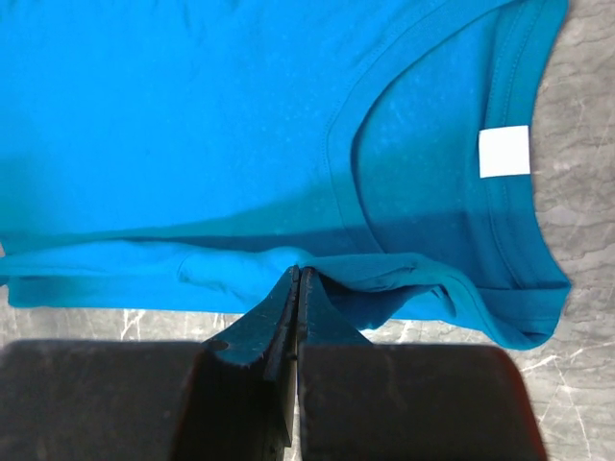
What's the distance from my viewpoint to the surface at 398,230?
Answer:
Estimated at 9.5 inches.
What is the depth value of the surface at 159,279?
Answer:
About 14.4 inches from the camera.
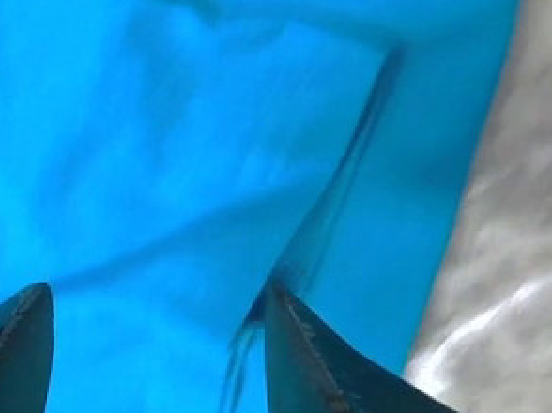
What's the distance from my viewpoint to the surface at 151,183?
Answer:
Estimated at 7.9 inches.
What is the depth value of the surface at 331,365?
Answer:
About 4.0 inches from the camera.
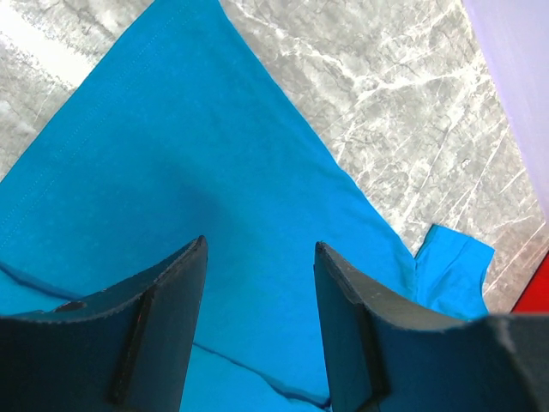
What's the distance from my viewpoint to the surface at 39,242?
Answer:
Estimated at 8.2 inches.
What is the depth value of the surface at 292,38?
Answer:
About 10.1 inches from the camera.
